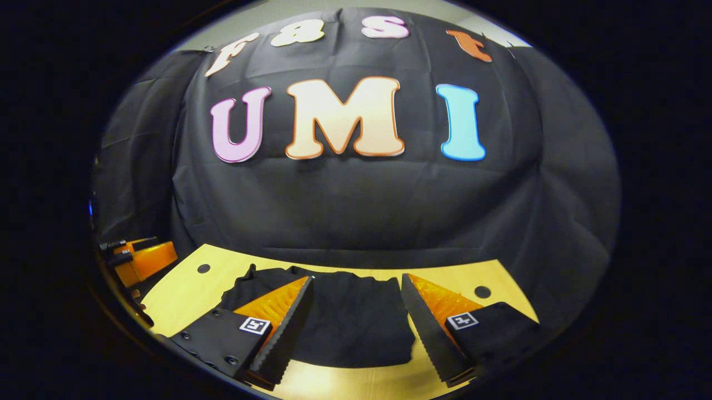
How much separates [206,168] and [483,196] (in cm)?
104.9

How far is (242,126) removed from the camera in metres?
0.476

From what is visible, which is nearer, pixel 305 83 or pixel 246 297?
pixel 246 297

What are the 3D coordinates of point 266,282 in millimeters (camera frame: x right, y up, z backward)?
(-217, -189, -406)

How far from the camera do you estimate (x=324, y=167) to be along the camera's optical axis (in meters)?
0.527

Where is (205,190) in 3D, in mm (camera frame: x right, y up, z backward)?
(-610, 128, -577)

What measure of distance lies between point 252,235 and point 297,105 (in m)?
0.556

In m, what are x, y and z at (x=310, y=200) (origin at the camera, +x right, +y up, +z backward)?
(-0.131, 0.061, -0.574)

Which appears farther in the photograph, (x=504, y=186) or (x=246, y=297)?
(x=504, y=186)

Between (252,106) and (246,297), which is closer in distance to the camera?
(246,297)

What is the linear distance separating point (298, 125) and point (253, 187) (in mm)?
285

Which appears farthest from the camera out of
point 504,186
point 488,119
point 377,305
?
point 504,186

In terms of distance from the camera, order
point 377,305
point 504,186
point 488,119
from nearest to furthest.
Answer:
1. point 377,305
2. point 488,119
3. point 504,186

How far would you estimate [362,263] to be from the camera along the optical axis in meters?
0.646

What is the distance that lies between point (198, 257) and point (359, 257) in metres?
0.623

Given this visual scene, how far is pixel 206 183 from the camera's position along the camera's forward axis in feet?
1.842

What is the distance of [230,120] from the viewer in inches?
18.34

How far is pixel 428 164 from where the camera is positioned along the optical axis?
1.607ft

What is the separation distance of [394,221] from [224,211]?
660mm

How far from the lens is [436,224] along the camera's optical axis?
58.0cm

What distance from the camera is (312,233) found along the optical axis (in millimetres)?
618

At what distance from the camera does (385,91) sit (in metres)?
0.422

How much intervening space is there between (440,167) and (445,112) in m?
0.206
